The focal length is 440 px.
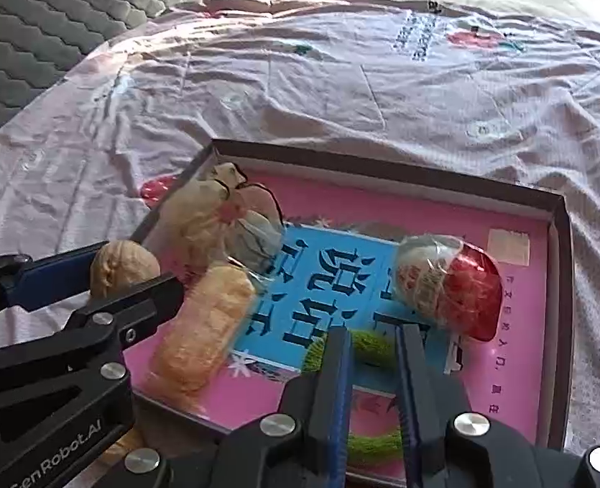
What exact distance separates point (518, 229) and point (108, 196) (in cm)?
36.3

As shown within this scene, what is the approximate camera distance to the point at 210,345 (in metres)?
0.251

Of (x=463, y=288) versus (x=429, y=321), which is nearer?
(x=463, y=288)

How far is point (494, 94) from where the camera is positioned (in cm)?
41.8

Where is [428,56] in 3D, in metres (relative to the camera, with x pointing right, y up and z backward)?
(0.154, 0.234, -0.497)

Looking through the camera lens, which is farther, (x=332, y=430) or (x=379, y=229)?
(x=379, y=229)

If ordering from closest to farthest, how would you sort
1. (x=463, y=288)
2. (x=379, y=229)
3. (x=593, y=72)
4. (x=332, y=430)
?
(x=332, y=430) → (x=463, y=288) → (x=379, y=229) → (x=593, y=72)

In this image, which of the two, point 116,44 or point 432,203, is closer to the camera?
point 432,203

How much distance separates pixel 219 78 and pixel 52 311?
1.100 feet

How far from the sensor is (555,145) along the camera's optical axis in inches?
13.83

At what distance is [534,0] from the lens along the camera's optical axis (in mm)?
710

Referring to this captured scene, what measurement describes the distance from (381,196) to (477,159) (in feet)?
0.319

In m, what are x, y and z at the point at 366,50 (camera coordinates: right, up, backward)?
(0.080, 0.248, -0.523)

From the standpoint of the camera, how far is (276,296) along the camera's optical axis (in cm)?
29.5

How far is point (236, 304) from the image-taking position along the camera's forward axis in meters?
0.267

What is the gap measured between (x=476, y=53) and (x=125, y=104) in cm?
45.2

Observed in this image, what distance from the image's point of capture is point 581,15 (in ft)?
2.115

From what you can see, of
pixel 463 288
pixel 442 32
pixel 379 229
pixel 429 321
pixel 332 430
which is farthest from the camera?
pixel 442 32

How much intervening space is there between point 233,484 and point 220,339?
0.193 m

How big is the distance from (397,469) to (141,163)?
14.16 inches

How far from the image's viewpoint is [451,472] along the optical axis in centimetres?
6.9

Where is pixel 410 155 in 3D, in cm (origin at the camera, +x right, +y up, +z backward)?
(9.2, 7.4, -35.8)

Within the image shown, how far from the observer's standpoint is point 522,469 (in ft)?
0.199
